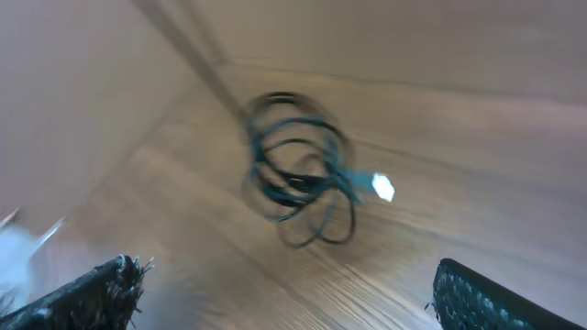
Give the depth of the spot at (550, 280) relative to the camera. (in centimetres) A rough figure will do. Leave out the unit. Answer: 32
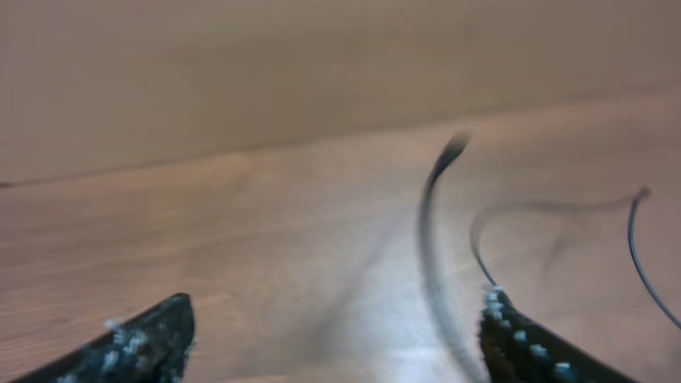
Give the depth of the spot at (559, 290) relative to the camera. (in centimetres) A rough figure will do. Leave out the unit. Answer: 51
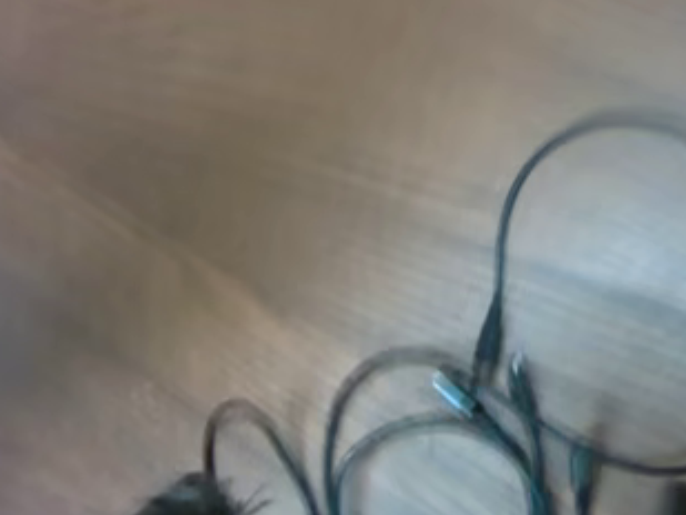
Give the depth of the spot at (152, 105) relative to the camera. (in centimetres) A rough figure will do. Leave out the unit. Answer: 47
